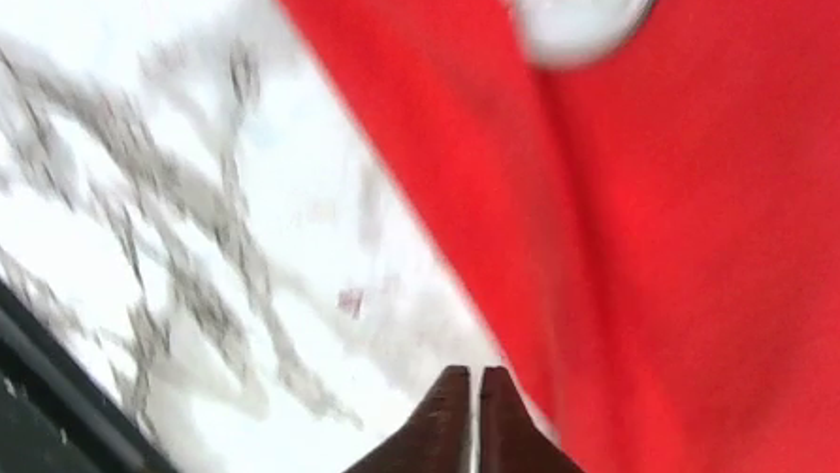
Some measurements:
[request] Poking the shirt seen at 803,204 so it moves away from the image's vertical centre line: right or left side?
[reply] left
[request] To hold on to the part of the shirt seen at 803,204 with a single half-width crop, which side should I cut away, right or left?
[reply] left
